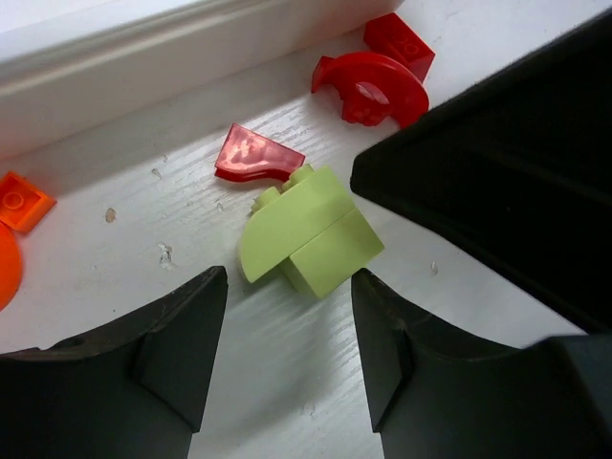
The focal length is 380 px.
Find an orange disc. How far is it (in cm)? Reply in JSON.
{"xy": [11, 267], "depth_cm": 13.2}
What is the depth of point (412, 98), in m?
0.15
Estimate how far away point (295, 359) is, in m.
0.16
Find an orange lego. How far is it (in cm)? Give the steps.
Position in the image: (24, 205)
Edges: (6, 224), (32, 186)
Span in the image = √((32 − 6)² + (224 − 186)²) = 46 px
Real span ≈ 1.6 cm
Distance from the camera = focal length × real span / span in the image = 380 × 1.6 / 46 = 13.2 cm
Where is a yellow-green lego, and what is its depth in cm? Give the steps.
Position in the image: (307, 229)
Edges: (245, 277), (353, 204)
Span in the image = √((353 − 245)² + (277 − 204)²) = 130 px
Real span ≈ 4.7 cm
Distance from the camera = focal length × real span / span in the image = 380 × 4.7 / 130 = 13.7 cm
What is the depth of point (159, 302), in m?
0.10
